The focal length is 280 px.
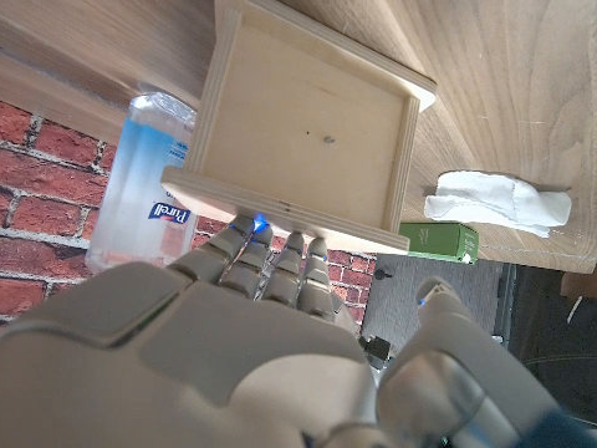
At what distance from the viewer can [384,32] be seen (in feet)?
0.51

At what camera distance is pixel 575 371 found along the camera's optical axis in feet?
2.39

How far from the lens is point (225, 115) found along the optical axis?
0.15 meters

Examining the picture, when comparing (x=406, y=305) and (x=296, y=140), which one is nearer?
(x=296, y=140)

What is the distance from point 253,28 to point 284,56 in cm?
2.1

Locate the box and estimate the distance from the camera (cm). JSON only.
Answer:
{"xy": [306, 123], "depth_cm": 15.7}

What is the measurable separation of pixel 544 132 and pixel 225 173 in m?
0.23

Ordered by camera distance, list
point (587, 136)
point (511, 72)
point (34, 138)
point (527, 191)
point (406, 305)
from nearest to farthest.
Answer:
1. point (511, 72)
2. point (587, 136)
3. point (527, 191)
4. point (34, 138)
5. point (406, 305)

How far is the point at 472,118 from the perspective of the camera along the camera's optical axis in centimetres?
20.7

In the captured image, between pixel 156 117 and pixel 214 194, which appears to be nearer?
pixel 214 194

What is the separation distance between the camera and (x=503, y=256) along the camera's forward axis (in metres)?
0.70

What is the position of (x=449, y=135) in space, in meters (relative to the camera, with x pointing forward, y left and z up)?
(0.236, -0.133, 0.072)

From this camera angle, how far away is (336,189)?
0.16 m

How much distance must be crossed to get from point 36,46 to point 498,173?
18.45 inches

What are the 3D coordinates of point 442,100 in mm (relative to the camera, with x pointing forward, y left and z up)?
(197, -105, 83)

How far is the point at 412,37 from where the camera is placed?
0.15m

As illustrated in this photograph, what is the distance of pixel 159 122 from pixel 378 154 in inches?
9.52

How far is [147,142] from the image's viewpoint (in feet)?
0.97
